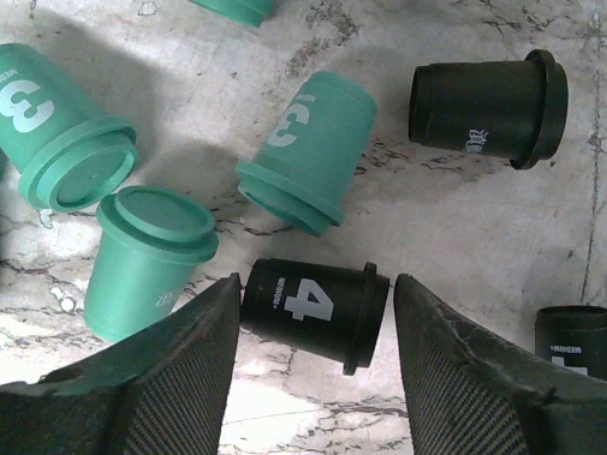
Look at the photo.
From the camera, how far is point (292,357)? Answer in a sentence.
The range from the camera to point (292,357) is 17.4cm.
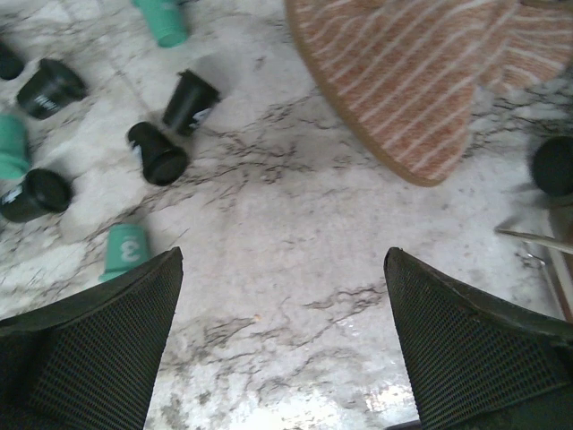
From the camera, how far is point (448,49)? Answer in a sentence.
The range from the camera to point (448,49) is 21.6cm.
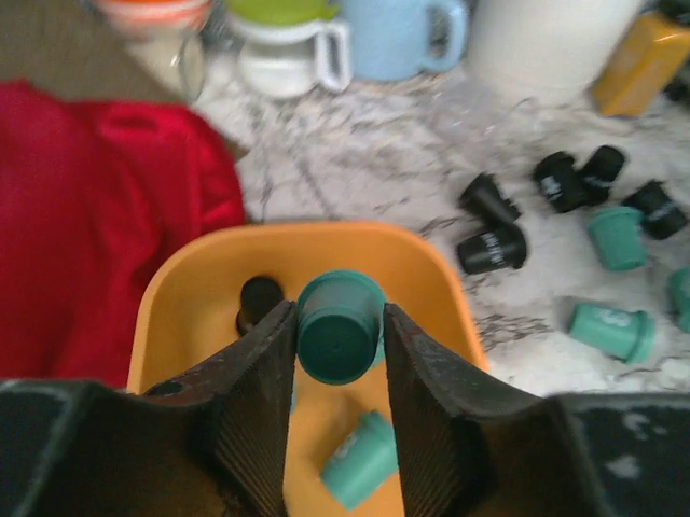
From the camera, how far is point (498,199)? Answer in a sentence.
The range from the camera to point (498,199) is 31.0cm.
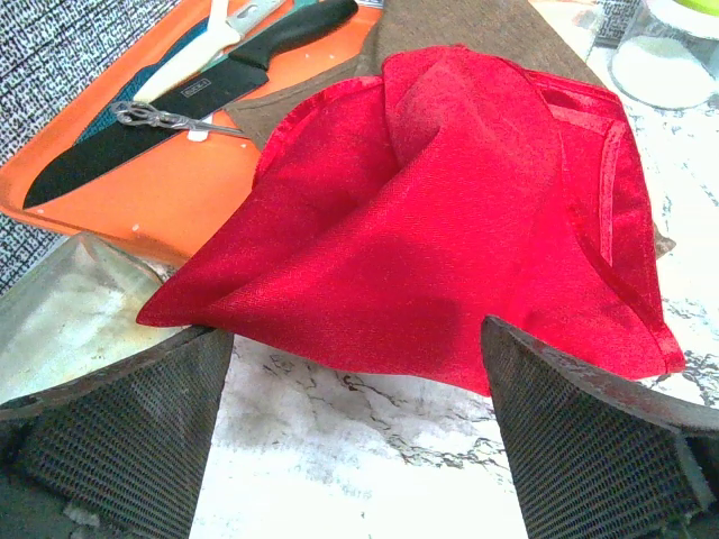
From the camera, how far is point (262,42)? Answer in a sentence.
The range from the camera to point (262,42) is 36.0cm.
